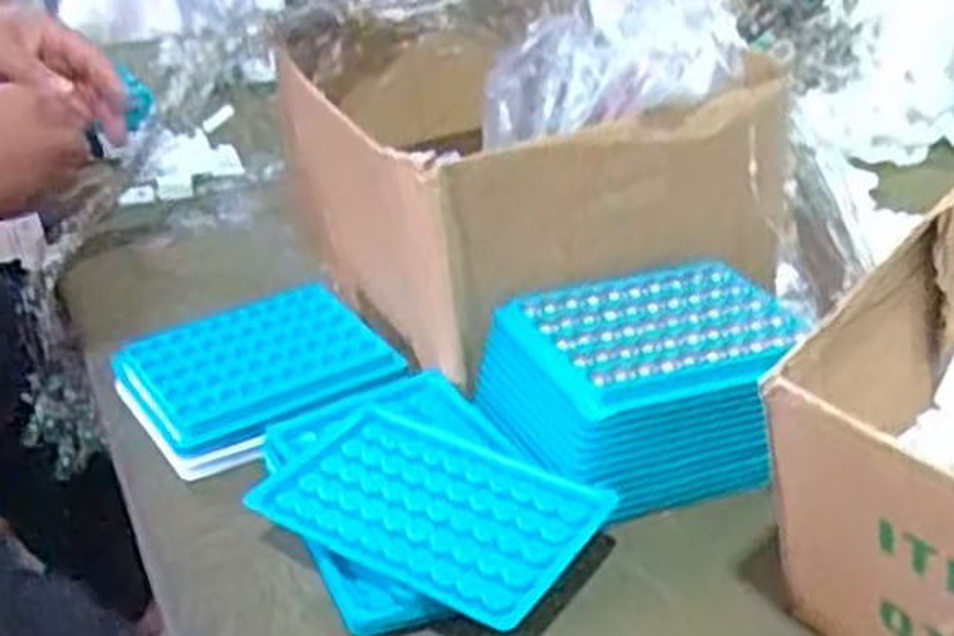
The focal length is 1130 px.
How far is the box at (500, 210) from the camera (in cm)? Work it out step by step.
Opposite edges: (293, 197), (783, 197)
True size ≈ 27.8 cm
Size in the image = 783 − 293 = 490 px
Depth = focal length × true size ÷ size in the image = 1130 × 27.8 ÷ 490 = 64.1 cm
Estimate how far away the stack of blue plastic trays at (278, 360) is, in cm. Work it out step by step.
Opposite edges: (143, 406), (373, 329)
True size ≈ 12.6 cm
Size in the image = √((373 − 143)² + (406 − 329)²) = 243 px
Depth = focal length × true size ÷ size in the image = 1130 × 12.6 ÷ 243 = 58.6 cm
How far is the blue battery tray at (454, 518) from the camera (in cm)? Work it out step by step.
Opposite edges: (243, 502), (617, 497)
True size ≈ 16.1 cm
Size in the image = √((617 − 243)² + (502 − 497)²) = 374 px
Depth = focal length × true size ÷ size in the image = 1130 × 16.1 ÷ 374 = 48.6 cm
